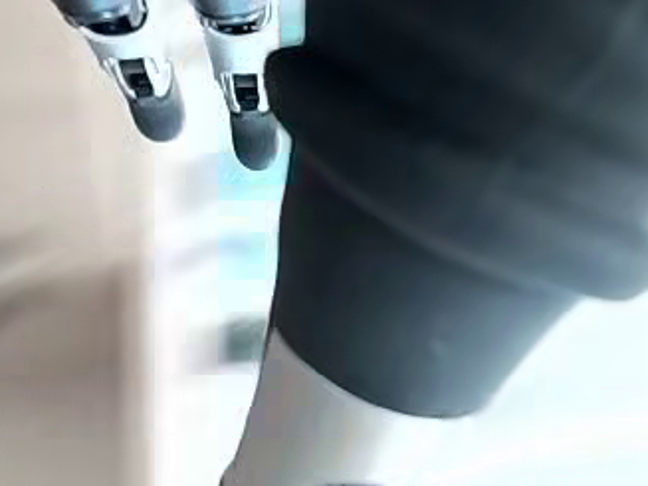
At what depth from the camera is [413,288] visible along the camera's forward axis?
2.79 inches

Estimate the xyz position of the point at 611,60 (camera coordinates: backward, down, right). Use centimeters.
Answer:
(-5.8, -1.6, 2.5)

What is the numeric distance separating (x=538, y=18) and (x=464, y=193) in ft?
0.054

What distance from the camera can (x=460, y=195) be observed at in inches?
2.57

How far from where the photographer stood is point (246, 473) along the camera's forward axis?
0.092 metres

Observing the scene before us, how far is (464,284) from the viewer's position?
7.0 cm

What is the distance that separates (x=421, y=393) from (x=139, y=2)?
10.7cm

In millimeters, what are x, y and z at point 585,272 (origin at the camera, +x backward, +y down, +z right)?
(-71, 3, 29)

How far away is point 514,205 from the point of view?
0.214 ft

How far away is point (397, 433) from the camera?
7.2cm

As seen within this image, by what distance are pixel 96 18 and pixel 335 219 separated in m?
0.088

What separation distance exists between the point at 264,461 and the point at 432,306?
3.7cm

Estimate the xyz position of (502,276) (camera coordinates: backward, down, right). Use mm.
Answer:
(-69, 4, 19)

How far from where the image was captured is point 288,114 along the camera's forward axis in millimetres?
74

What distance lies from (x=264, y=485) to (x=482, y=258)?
0.047 metres

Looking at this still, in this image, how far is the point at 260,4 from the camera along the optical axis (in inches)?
5.34

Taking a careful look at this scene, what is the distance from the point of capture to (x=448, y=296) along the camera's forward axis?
0.070 m
